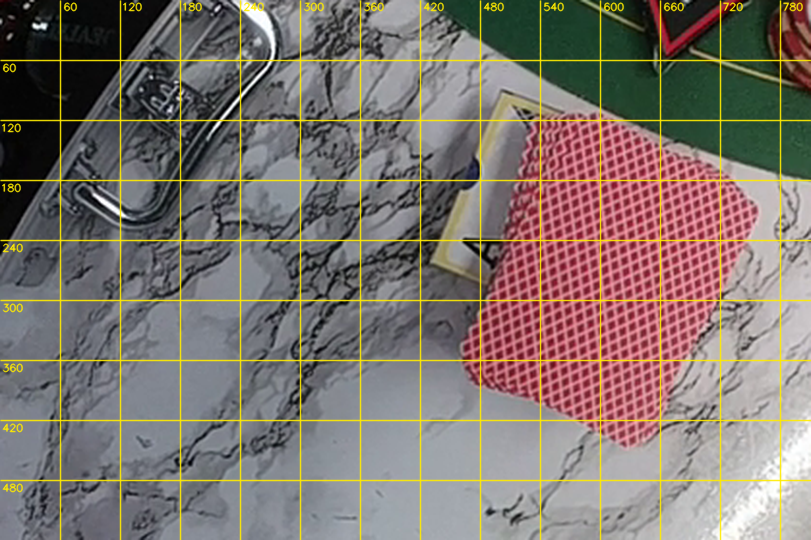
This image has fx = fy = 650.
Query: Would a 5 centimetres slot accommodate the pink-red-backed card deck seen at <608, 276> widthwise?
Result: No.
